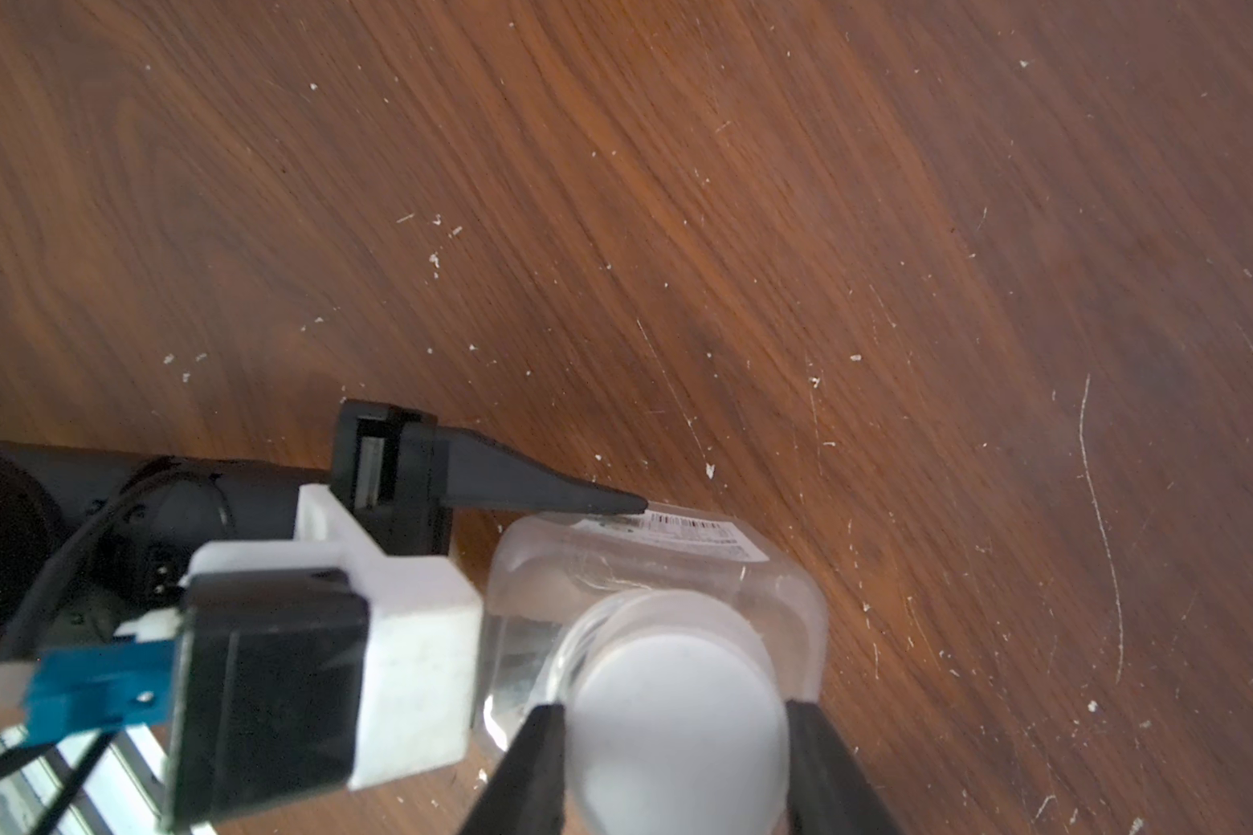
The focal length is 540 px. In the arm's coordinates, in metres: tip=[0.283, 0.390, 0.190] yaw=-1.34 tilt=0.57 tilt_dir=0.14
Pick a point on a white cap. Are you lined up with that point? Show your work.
White cap: at (676, 712)
Where the gripper would land: (656, 734)
Gap right in the image ~ 0.003 m
Gap up in the image ~ 0.007 m
Image right, in the arm's axes = (cos(yaw), sin(yaw)) = (cos(-1.34), sin(-1.34)) = (0.229, -0.973)
Image up, in the arm's axes = (-sin(yaw), cos(yaw)) = (0.973, 0.229)
Move = gap right * image right + gap up * image up = 0.003 * (0.229, -0.973) + 0.007 * (0.973, 0.229) = (0.007, -0.001) m
New position = tip + move = (0.283, 0.390) + (0.007, -0.001) = (0.290, 0.389) m
Length of the move = sqrt(0.007**2 + (-0.001)**2) = 0.007 m
Lined up (within 0.02 m)? 0.007 < 0.02, so yes
